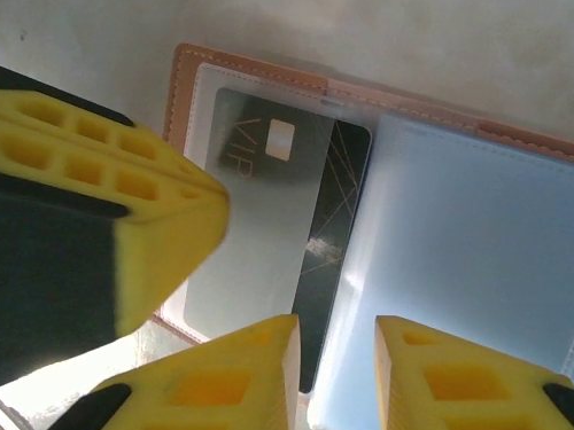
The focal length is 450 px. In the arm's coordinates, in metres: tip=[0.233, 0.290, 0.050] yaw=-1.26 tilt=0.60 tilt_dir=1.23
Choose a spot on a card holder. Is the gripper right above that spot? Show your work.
Card holder: at (545, 249)
Going straight down, the gripper lands at: (392, 290)
Error right in the picture: about 0.037 m
Error up in the picture: about 0.016 m
Picture right, in the arm's axes = (cos(yaw), sin(yaw)) = (cos(-1.26), sin(-1.26)) = (0.306, -0.952)
Picture up, in the arm's axes = (-sin(yaw), cos(yaw)) = (0.952, 0.306)
Move = error right * picture right + error up * picture up = 0.037 * (0.306, -0.952) + 0.016 * (0.952, 0.306) = (0.027, -0.030) m
New position = tip + move = (0.233, 0.290) + (0.027, -0.030) = (0.260, 0.260) m
Distance to move = sqrt(0.027^2 + (-0.030)^2) = 0.040 m
Lined up (within 0.02 m)? 0.040 >= 0.02, so no
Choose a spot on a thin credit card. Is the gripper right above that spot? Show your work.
Thin credit card: at (291, 163)
Going straight down, the gripper lands at: (392, 290)
Error right in the picture: about -0.030 m
Error up in the picture: about 0.033 m
Picture right, in the arm's axes = (cos(yaw), sin(yaw)) = (cos(-1.26), sin(-1.26)) = (0.306, -0.952)
Picture up, in the arm's axes = (-sin(yaw), cos(yaw)) = (0.952, 0.306)
Move = error right * picture right + error up * picture up = -0.030 * (0.306, -0.952) + 0.033 * (0.952, 0.306) = (0.022, 0.039) m
New position = tip + move = (0.233, 0.290) + (0.022, 0.039) = (0.255, 0.329) m
Distance to move = sqrt(0.022^2 + 0.039^2) = 0.045 m
Lined up (within 0.02 m)? 0.045 >= 0.02, so no
